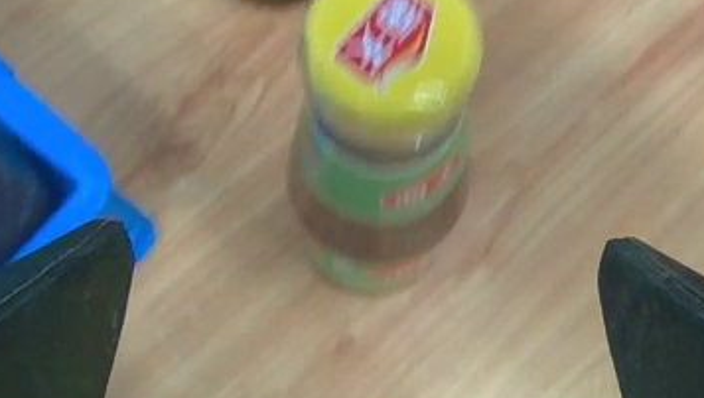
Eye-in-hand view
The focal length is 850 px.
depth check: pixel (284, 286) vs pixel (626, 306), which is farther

pixel (284, 286)

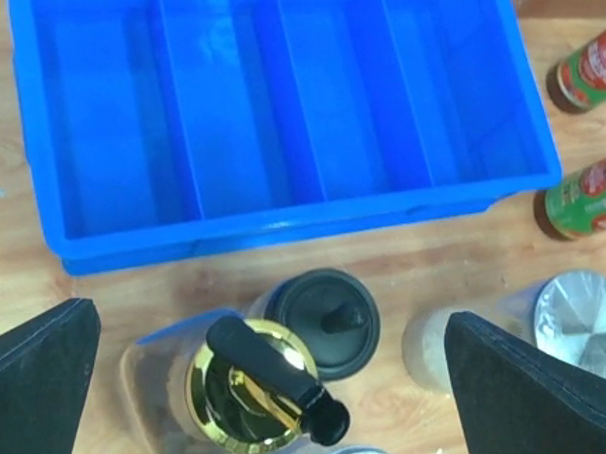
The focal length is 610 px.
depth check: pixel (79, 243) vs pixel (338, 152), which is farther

pixel (338, 152)

